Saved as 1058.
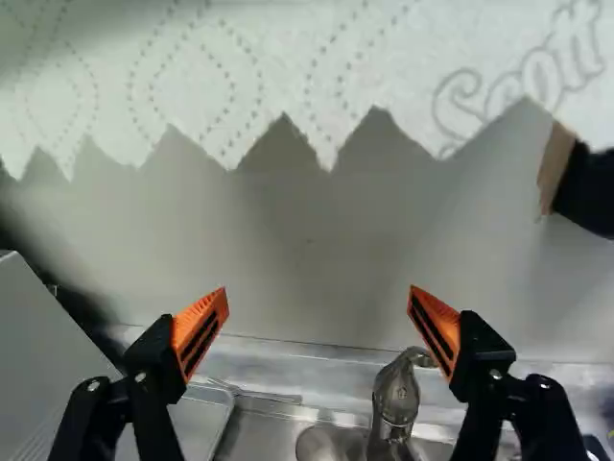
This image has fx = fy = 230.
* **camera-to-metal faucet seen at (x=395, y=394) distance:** 22.7 centimeters
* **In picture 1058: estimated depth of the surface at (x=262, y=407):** 39.9 centimeters
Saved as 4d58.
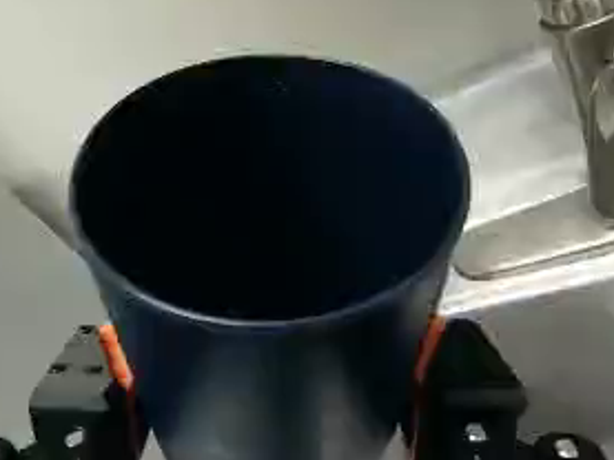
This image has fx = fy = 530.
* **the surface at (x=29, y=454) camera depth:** 12.2 centimeters
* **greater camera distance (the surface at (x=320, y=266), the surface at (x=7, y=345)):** the surface at (x=7, y=345)
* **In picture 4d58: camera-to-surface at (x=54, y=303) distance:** 49.5 centimeters
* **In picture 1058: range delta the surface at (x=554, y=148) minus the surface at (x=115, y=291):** -21.4 centimeters
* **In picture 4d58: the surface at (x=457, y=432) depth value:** 12.7 centimeters
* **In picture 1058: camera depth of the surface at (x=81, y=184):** 30.2 centimeters
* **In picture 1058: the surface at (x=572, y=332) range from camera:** 29.5 centimeters
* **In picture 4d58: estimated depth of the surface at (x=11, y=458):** 12.0 centimeters
